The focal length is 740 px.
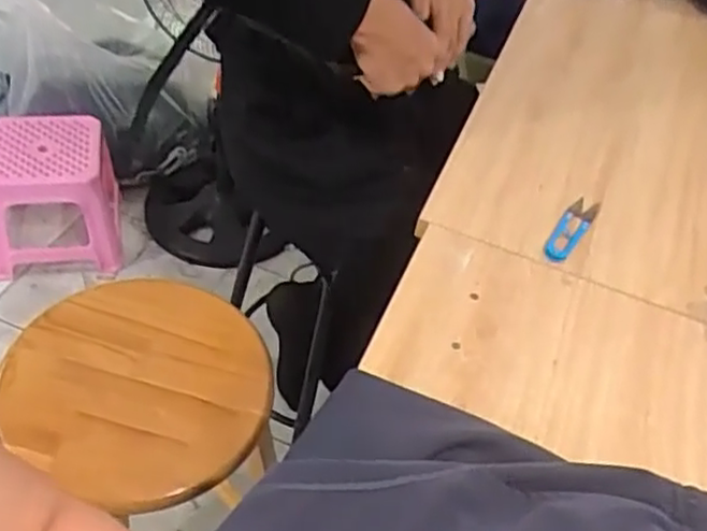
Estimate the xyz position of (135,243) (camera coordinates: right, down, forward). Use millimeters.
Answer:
(-500, -51, 1702)

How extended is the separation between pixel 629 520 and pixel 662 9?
0.908m

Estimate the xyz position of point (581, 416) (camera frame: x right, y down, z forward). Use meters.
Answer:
(0.195, 0.129, 0.639)

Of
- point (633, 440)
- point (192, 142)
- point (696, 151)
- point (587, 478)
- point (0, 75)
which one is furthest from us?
point (192, 142)

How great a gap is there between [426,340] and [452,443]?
115mm

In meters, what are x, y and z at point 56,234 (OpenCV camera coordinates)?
(-0.661, -0.068, 1.643)

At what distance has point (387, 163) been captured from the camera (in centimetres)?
90.9

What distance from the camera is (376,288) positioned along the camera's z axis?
1.022 metres

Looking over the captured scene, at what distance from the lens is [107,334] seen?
2.643 ft

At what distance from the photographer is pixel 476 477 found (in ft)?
1.826

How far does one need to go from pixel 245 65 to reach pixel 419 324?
50.6cm

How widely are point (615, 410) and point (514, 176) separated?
306mm

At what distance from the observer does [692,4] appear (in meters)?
1.180

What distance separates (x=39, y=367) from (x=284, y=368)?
1.755 feet

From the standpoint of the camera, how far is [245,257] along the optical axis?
5.558ft

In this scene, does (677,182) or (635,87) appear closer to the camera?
(677,182)

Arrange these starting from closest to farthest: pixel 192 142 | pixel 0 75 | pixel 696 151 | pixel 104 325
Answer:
pixel 104 325, pixel 696 151, pixel 0 75, pixel 192 142

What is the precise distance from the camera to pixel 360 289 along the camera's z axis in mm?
1040

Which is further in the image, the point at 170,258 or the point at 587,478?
the point at 170,258

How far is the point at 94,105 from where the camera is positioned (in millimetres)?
1590

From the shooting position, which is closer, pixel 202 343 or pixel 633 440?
pixel 633 440

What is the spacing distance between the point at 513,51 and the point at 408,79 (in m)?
0.294

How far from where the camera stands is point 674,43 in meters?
1.076
